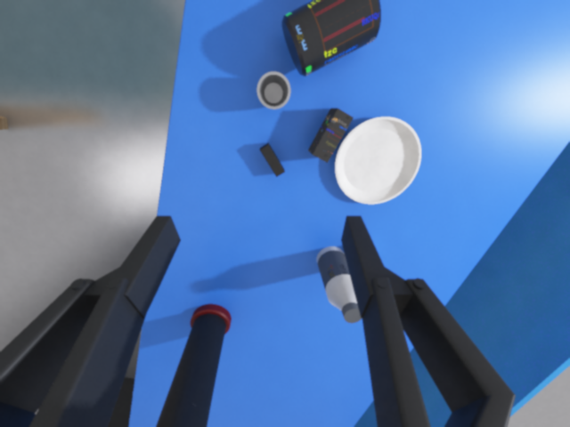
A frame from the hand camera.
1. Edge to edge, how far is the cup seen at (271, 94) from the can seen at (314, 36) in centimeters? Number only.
2.2
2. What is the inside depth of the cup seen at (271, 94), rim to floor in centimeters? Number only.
4.7
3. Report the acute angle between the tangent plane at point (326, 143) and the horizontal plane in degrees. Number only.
0
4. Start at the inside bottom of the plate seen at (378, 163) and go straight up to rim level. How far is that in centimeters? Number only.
1.4
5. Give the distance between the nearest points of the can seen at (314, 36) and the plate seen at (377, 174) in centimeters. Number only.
10.0
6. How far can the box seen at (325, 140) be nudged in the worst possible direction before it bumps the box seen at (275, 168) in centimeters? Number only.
5.2
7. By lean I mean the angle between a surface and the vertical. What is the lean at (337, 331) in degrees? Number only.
90
